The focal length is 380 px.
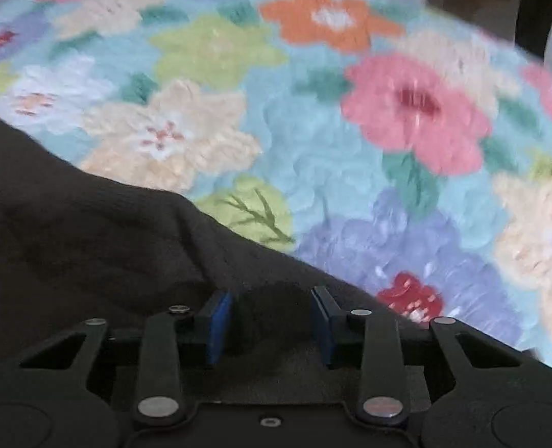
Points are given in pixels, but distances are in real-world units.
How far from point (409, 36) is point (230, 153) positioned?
12.13 inches

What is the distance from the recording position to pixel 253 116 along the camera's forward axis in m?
0.299

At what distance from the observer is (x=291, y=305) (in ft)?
0.524

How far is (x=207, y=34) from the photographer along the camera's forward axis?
1.251 ft

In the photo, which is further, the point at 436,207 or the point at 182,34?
the point at 182,34

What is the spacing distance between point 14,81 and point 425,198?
42.0 centimetres

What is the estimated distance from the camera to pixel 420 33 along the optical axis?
1.406ft

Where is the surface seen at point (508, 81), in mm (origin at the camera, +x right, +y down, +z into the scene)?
(288, -172, 383)

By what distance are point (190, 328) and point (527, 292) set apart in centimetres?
23.3

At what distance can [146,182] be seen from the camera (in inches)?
9.96

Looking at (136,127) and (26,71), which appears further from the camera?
(26,71)

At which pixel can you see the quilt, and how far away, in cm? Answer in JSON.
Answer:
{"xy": [379, 138], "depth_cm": 29.1}

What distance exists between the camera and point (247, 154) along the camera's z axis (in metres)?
0.273

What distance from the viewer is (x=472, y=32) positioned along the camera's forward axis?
1.507 feet

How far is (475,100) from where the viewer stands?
1.130ft

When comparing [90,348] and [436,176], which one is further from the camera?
[436,176]

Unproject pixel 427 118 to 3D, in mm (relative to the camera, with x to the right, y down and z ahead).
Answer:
(136, -94, 315)

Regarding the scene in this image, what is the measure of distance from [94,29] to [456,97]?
16.78 inches
